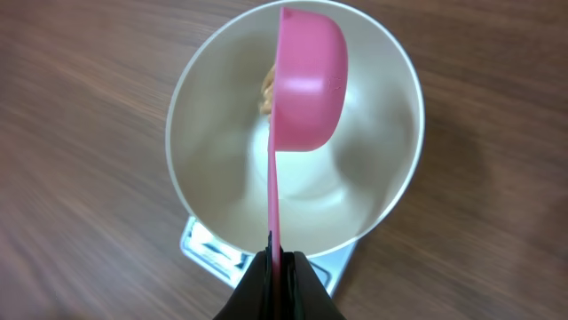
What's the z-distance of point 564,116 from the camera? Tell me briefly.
0.216 meters from the camera.
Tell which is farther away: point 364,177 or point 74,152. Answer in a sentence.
The more distant is point 74,152.
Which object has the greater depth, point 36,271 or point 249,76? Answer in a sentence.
Point 36,271 is the more distant one.
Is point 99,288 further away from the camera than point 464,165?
Yes
